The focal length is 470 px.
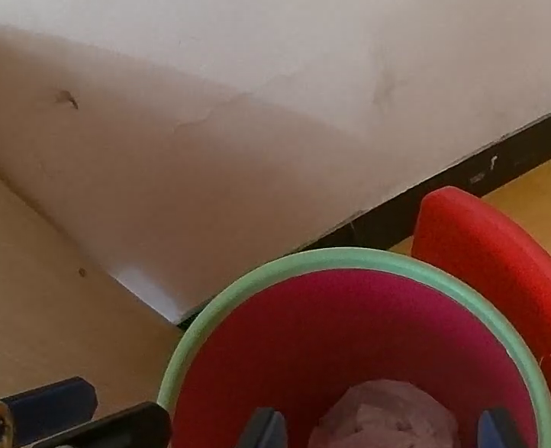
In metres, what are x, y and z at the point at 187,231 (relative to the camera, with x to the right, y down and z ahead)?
(-0.133, 0.009, 0.699)

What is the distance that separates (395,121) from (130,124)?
15.11 inches

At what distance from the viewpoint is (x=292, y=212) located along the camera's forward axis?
752 millimetres

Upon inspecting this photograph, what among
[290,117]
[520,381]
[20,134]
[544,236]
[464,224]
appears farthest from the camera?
[544,236]

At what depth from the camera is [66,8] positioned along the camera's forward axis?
41.6cm

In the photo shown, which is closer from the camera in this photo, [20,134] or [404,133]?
[20,134]

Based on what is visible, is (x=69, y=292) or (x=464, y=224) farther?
(x=69, y=292)

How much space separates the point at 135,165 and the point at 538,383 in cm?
52.2

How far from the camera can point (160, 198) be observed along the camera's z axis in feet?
2.097

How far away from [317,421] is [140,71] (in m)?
0.426

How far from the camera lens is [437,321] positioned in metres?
0.296

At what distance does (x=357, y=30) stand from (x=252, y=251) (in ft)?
1.299

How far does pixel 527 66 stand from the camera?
67.7 cm

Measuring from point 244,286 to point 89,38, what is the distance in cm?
33.3

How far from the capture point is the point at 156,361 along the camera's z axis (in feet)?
2.102

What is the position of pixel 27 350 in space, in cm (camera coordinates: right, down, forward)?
(-23.8, 10.4, 38.3)

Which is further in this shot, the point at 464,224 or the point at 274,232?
the point at 274,232

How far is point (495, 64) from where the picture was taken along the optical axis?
65.8 cm

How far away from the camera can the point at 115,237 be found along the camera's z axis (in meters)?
0.652

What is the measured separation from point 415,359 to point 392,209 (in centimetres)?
49.7

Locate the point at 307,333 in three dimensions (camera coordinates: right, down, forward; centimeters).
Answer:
(2.5, 8.8, 37.1)

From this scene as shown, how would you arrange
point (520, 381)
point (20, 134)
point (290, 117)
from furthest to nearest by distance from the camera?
point (290, 117) → point (20, 134) → point (520, 381)

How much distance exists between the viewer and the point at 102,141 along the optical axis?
1.782 ft
